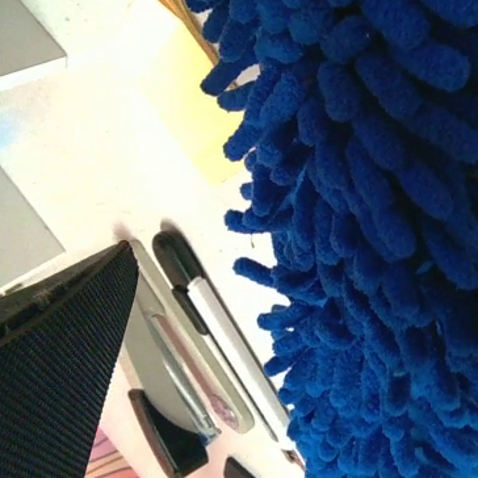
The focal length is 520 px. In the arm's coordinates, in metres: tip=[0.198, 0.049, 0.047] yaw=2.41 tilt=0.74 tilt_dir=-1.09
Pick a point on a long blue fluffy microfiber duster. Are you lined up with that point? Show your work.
Long blue fluffy microfiber duster: at (389, 4)
Where the gripper would land if it went straight down: (299, 260)
Error right in the image ≈ 0.017 m
Error up in the image ≈ 0.073 m
Image right, in the arm's axes = (cos(yaw), sin(yaw)) = (cos(2.41), sin(2.41)) = (-0.744, 0.668)
Image up, in the arm's axes = (-sin(yaw), cos(yaw)) = (-0.668, -0.744)
Move = error right * image right + error up * image up = 0.017 * (-0.744, 0.668) + 0.073 * (-0.668, -0.744) = (-0.061, -0.043) m
Target = tip + move = (0.198, 0.049) + (-0.061, -0.043) = (0.137, 0.006) m
Distance to move = sqrt((-0.061)^2 + (-0.043)^2) = 0.075 m
Lined up (within 0.02 m)? 0.075 >= 0.02, so no
